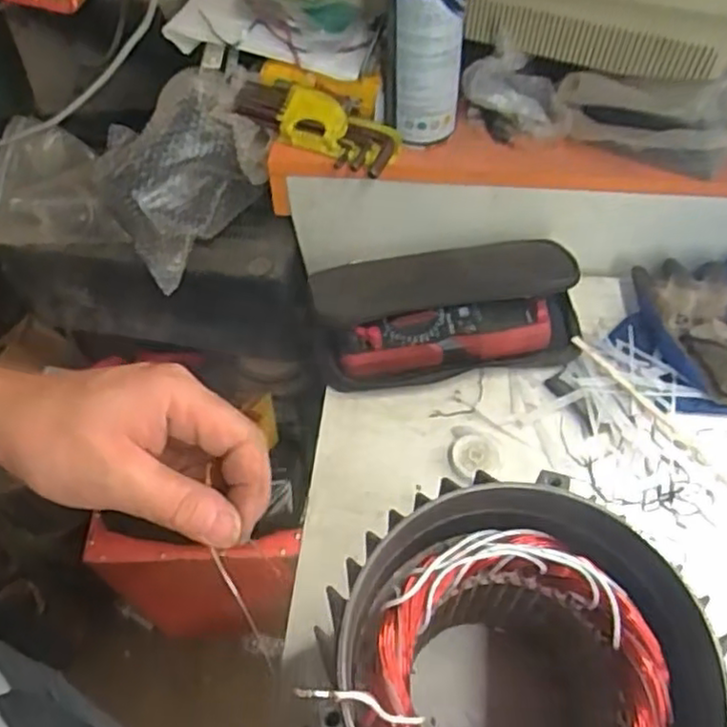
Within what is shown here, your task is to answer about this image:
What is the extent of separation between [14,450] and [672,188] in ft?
1.822

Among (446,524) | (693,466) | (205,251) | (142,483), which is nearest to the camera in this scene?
(142,483)

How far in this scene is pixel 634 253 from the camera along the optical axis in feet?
2.187

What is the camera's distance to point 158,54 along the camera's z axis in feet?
2.253

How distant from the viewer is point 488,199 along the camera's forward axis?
24.87 inches

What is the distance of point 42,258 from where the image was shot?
73.3 cm

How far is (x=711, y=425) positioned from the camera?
57.5cm

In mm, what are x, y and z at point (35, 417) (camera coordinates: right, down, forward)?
(-136, 22, 280)

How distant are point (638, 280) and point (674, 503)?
218 mm

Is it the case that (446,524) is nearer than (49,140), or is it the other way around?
(446,524)

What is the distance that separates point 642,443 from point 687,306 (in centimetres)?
13.8

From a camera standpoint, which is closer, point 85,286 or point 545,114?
point 545,114

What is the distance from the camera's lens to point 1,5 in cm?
74.9

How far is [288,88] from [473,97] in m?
0.172

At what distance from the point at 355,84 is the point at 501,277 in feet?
0.714

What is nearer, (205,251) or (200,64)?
(200,64)

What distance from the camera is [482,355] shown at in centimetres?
58.5

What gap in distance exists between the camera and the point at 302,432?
1004 millimetres

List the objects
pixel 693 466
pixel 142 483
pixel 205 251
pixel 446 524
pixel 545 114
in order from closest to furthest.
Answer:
pixel 142 483 → pixel 446 524 → pixel 693 466 → pixel 545 114 → pixel 205 251

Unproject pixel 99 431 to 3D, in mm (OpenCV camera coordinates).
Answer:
(-110, 28, 280)

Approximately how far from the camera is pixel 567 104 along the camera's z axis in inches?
23.12

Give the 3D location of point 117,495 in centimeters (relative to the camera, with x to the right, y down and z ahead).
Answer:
(-10.4, 5.6, 28.6)

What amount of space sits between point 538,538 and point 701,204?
1.361 ft
